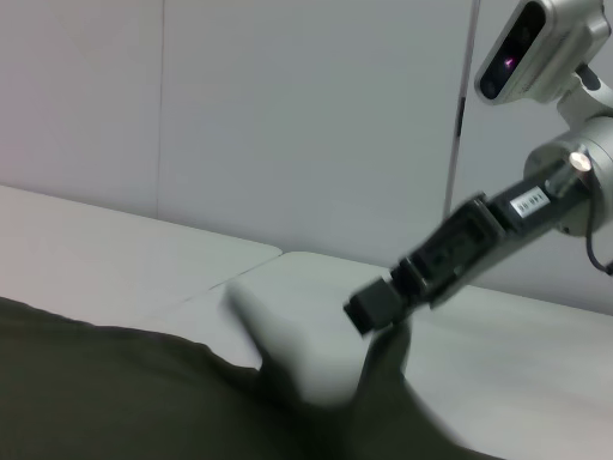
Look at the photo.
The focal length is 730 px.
**Question:** Depth estimate for the shirt @ (390, 385), please. Answer in inches.
**Answer:** 20.9

**Question:** How far are the pale wall @ (307, 74) and the point at (111, 255) from each other (inches)?
**Answer:** 11.8

**Question:** What's the distance to the pale wall @ (307, 74) from the camera position (inches)?
**Answer:** 33.2

**Question:** how about the point at (111, 255), is it farther than 71 in from the camera
True or false?
**Answer:** False

**Question:** If I'm looking through this camera, how far away is the point at (317, 282) (inches)?
**Answer:** 30.4

**Question:** Am I right that the point at (151, 306) is closer to the camera than the point at (332, 78), or not? True or false?
**Answer:** True

